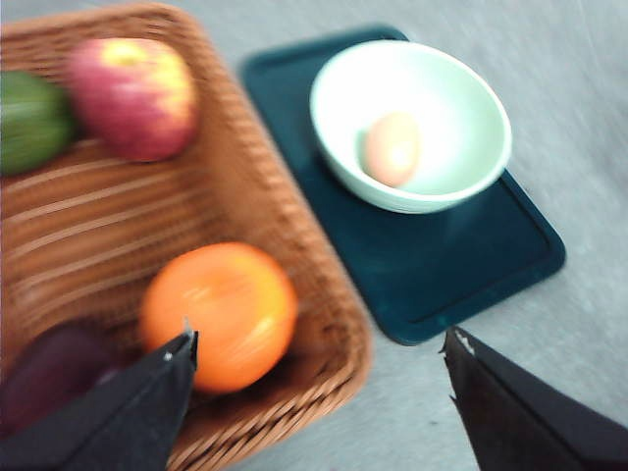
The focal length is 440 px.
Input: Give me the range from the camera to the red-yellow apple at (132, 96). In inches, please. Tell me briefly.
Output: 10.2 inches.
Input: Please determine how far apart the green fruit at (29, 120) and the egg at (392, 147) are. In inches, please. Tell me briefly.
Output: roughly 9.5 inches
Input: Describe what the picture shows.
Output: A gripper is above a grey surface with a brown basket of fruit or vegetables on the left and a pale green bowl holding an egg on a dark tray on the right.
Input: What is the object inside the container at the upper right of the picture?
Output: It is a pinkish-brown egg.
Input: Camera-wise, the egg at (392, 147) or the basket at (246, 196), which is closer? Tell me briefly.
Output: That would be the basket.
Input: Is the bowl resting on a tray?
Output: Yes, it is.
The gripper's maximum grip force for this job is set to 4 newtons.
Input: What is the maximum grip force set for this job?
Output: 4 newtons
